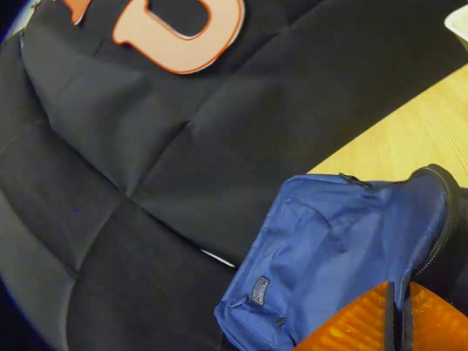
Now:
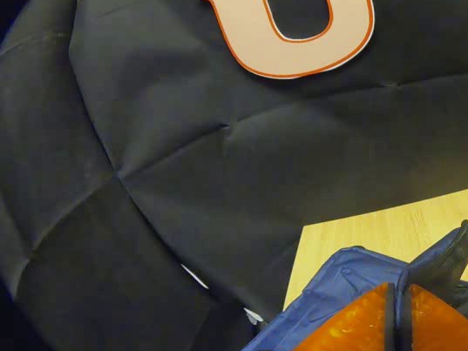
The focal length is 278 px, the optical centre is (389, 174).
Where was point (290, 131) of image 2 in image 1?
[233, 104]
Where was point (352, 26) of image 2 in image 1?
[226, 5]
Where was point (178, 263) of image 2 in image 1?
[198, 250]
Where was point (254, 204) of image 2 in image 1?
[243, 176]
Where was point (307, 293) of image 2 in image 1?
[264, 231]
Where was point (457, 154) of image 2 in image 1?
[385, 65]
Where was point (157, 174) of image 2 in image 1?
[157, 181]
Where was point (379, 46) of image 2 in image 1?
[255, 7]
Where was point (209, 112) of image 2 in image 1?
[171, 117]
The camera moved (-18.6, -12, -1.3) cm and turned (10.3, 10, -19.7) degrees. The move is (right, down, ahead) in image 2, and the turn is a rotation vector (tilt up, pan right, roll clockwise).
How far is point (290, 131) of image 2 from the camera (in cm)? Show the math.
Match in image 1: (233, 104)
Lens distortion: too large to triangulate
Depth: about 54.0 cm
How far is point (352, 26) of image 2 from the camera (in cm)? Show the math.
Match in image 1: (226, 5)
Lens distortion: too large to triangulate
Depth: about 40.7 cm
